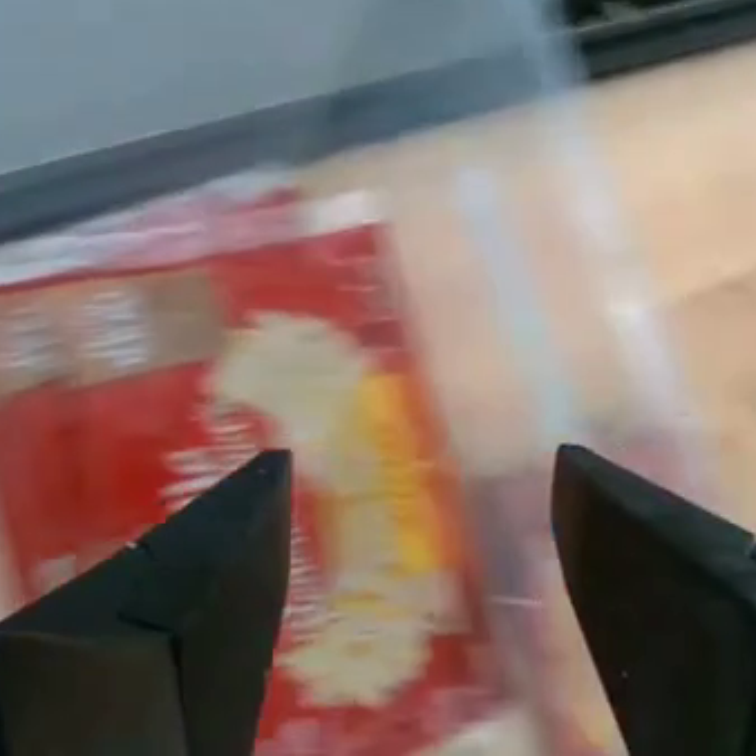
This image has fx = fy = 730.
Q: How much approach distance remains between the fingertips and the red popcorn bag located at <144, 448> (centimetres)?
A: 9.3 centimetres.
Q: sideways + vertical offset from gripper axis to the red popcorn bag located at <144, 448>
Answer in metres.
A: Left 0.076 metres; down 0.041 metres.
